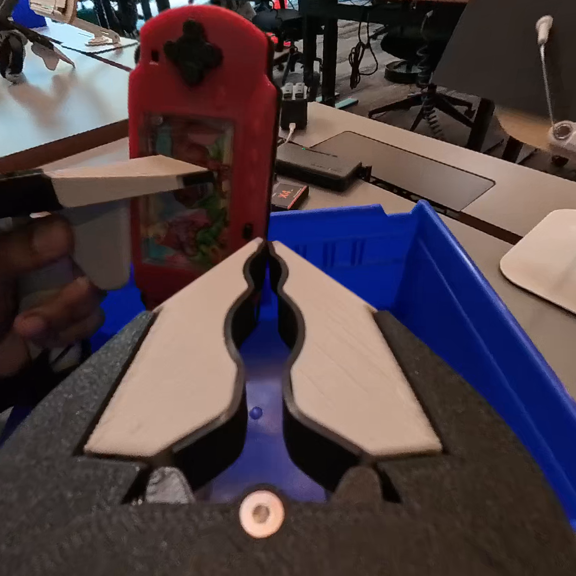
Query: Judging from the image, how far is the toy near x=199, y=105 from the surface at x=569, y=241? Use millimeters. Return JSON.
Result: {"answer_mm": 411}
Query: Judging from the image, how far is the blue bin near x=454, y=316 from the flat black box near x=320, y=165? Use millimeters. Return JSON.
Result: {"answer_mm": 318}
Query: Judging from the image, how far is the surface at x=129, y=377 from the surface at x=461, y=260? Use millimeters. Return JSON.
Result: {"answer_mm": 220}
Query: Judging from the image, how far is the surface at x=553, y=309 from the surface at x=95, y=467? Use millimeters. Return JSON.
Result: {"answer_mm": 386}
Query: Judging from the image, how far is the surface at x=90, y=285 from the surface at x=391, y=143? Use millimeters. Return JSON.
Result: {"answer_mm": 526}
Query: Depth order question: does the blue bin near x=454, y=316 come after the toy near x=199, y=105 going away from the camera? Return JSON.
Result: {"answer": true}
